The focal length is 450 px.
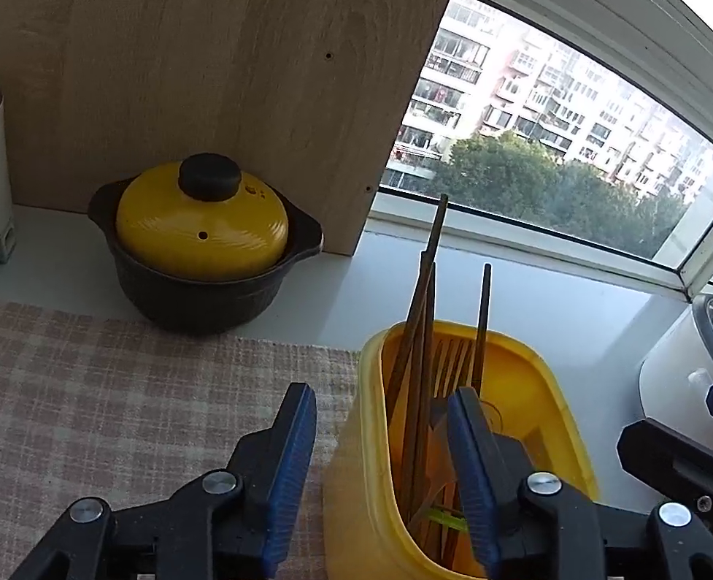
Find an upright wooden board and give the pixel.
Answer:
(202,35)

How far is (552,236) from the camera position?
2.247ft

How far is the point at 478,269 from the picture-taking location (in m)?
0.58

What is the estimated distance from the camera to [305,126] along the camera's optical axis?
1.338 ft

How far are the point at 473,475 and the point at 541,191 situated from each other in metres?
0.63

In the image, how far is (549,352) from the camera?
1.617 feet

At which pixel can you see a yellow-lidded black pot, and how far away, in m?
(206,247), 0.307 m

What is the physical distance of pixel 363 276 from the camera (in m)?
0.49

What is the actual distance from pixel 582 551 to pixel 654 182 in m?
0.79

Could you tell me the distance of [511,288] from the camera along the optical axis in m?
0.57

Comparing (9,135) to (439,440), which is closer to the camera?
(439,440)

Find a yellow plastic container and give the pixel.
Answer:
[370, 532]

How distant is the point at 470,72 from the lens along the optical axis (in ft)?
1.64

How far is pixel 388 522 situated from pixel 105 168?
0.42 meters

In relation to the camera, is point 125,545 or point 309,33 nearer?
point 125,545

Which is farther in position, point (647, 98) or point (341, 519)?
point (647, 98)

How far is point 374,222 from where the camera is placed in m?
0.57

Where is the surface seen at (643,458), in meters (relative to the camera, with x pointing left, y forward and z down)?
(-0.091, 0.115, 0.054)

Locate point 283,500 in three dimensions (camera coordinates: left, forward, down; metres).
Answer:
(0.015, 0.080, 0.041)

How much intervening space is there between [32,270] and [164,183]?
164 mm
